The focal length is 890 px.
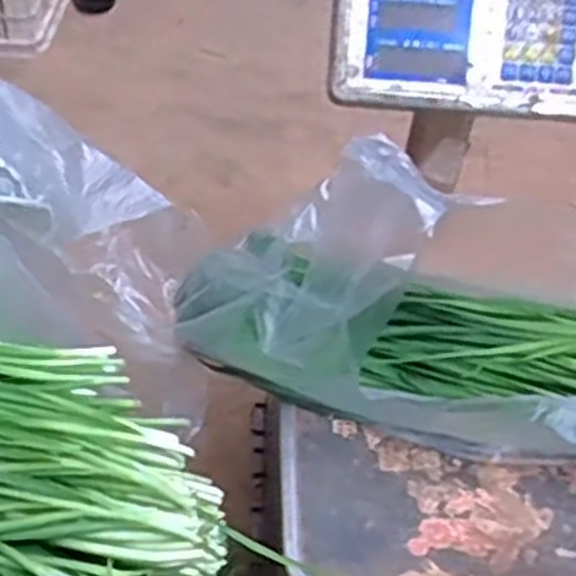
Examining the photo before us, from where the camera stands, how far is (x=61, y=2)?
1.931 metres

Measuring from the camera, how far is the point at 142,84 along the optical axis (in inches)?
68.89

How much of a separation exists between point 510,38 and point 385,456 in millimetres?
386

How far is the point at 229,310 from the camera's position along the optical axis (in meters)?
0.588

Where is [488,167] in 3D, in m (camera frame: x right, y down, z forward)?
(0.355, -0.211, 1.626)

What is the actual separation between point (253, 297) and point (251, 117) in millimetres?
1196

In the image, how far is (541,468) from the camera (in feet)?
2.514

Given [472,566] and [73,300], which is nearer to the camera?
[472,566]

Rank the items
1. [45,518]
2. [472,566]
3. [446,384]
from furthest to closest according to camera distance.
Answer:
[446,384], [472,566], [45,518]

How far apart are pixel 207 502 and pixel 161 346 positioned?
17.0 centimetres

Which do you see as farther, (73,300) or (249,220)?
(249,220)

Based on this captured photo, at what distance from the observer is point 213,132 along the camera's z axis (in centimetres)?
165.9

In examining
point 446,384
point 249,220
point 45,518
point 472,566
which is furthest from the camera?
point 249,220

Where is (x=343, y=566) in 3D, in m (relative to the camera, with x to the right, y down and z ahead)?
(0.043, 0.215, 0.674)

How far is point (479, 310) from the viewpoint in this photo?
31.04 inches

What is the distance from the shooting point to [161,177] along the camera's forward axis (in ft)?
4.977

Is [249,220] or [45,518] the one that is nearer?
[45,518]

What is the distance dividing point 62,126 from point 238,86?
3.643ft

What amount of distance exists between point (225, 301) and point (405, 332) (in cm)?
24.9

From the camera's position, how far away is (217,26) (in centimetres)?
195.7

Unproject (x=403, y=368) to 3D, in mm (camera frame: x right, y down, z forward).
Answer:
(100, 71, 780)

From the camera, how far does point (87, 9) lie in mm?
1965

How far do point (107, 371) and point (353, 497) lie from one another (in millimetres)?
232
